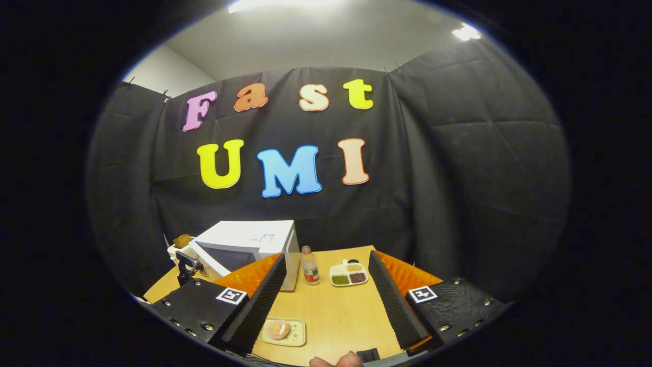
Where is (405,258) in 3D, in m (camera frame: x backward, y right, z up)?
(-0.885, 0.508, -0.523)

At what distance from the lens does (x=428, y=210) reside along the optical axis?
2.285 feet

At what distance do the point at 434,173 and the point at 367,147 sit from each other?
1.395 feet

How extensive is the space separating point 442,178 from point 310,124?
784 millimetres

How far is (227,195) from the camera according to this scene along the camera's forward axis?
81.5 centimetres

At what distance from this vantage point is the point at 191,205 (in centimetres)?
75.7

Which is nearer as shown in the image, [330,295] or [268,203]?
[330,295]

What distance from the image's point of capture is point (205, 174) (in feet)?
2.540

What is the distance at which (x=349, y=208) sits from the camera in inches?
35.99

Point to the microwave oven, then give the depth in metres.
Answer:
(249, 244), 0.462 metres

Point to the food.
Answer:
[278, 329]

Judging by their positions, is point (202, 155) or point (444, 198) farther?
point (202, 155)

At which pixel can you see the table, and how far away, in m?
[336,311], 0.388 m

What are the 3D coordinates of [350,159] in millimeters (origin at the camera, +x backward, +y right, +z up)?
(-914, 129, 177)

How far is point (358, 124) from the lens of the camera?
0.924 meters

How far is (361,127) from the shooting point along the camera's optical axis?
92.5cm

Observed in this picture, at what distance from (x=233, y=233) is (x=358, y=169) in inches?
28.85

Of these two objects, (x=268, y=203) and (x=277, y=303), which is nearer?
(x=277, y=303)

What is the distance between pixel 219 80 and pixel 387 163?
4.455 feet

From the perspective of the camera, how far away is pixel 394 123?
90.8 centimetres
